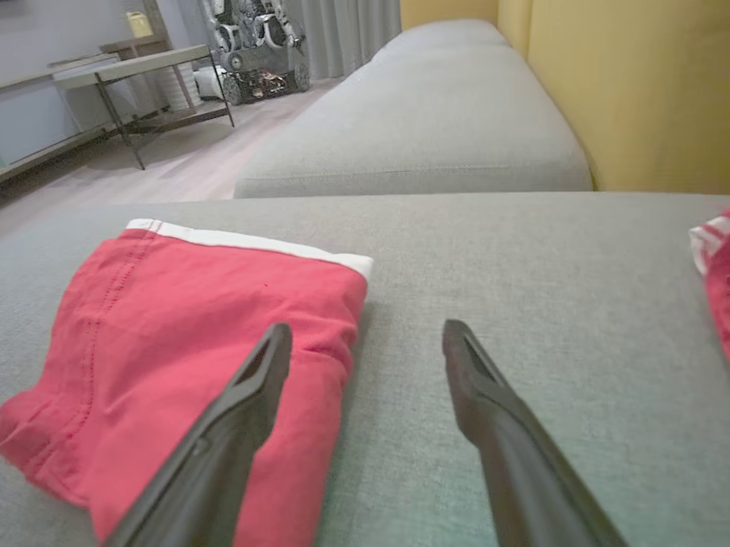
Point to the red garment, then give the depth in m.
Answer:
(194, 350), 0.173 m

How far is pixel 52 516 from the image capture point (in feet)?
0.51

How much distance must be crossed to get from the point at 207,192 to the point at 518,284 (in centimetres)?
156.1

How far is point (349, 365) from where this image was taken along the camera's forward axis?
0.17 metres

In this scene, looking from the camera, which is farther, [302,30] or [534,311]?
[302,30]

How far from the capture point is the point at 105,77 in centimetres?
176.4

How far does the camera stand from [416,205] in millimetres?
352

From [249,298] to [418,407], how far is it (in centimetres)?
9.5

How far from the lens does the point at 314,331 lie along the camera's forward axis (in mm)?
167

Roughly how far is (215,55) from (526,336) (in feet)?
12.42

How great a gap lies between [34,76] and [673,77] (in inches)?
103.86

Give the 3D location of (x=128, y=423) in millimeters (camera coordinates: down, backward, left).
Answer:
(60, -144, 95)

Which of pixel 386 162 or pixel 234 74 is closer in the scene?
pixel 386 162

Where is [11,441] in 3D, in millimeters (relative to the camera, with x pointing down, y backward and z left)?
(69, -143, 146)

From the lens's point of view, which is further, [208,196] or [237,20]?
[237,20]

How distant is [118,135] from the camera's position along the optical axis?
8.681 feet

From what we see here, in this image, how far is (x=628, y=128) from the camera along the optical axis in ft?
1.55

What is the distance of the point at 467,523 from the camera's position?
5.10 inches
